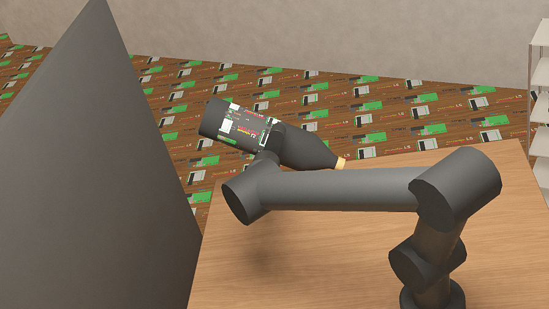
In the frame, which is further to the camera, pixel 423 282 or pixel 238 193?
pixel 238 193

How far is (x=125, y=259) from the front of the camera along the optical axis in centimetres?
117.9

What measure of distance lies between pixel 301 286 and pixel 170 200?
1.419 feet

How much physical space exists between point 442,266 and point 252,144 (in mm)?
481

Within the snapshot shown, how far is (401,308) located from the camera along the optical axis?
1.047 m

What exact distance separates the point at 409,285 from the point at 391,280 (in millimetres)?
153

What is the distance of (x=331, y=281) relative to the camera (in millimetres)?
1166

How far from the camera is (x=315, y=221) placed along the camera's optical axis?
4.298ft

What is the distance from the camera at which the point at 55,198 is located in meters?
0.966

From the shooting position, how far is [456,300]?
1.027 meters

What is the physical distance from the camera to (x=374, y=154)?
2822mm

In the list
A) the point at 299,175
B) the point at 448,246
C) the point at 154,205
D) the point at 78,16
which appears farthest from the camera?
the point at 154,205

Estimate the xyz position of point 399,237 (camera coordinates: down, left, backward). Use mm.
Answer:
(166, -249, -1218)

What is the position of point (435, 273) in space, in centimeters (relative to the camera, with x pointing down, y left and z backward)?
(18.3, -24.9, -94.3)

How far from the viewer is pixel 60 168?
0.994 m

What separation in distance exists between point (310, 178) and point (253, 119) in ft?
1.118

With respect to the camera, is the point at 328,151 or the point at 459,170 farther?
the point at 328,151
